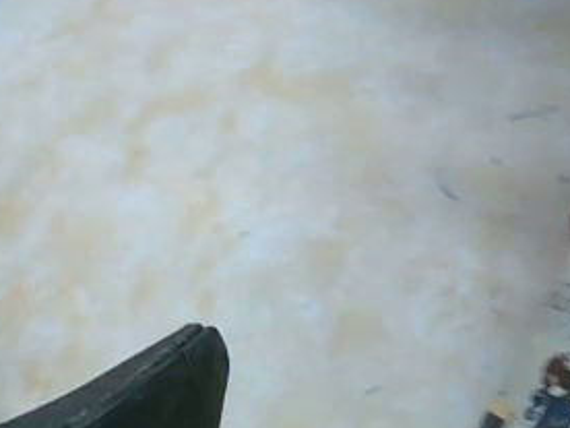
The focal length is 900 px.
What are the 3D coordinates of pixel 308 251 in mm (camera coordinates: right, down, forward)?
(14, 19, 452)

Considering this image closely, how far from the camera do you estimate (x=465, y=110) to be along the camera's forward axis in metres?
0.439

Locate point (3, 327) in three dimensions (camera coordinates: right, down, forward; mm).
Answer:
(-148, 62, 524)

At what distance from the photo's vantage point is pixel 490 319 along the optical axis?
0.396 metres

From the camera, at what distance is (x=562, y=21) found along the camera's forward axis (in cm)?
43.1

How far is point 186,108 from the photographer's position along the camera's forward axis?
520 mm

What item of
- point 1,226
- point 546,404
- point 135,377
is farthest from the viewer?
point 1,226

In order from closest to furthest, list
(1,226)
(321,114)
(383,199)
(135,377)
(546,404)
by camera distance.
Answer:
(135,377)
(546,404)
(383,199)
(321,114)
(1,226)

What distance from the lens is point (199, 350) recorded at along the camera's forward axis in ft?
0.464

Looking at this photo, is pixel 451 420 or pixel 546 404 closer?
pixel 546 404

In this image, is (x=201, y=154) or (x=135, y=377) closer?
(x=135, y=377)

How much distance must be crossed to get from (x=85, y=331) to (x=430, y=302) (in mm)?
190

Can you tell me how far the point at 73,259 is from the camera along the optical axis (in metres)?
0.518

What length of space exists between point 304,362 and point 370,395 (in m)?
0.038

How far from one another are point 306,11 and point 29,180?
187 mm

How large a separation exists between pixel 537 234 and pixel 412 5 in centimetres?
15.1

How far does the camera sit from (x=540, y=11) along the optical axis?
439 millimetres

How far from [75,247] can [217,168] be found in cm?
9.1

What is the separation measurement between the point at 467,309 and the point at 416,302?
0.026 m

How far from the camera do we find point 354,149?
46.1 cm

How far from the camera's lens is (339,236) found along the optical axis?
1.467 feet

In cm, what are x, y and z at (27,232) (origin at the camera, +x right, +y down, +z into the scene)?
(-13.9, 1.1, 54.0)
